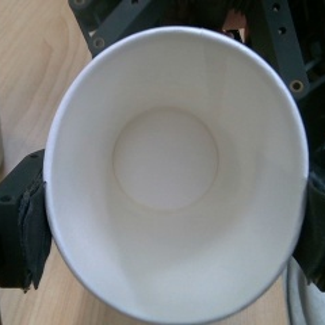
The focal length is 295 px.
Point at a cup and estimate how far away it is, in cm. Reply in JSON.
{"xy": [175, 168], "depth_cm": 14.3}
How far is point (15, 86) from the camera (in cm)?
26.4
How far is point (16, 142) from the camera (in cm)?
23.4
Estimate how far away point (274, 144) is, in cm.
9.0
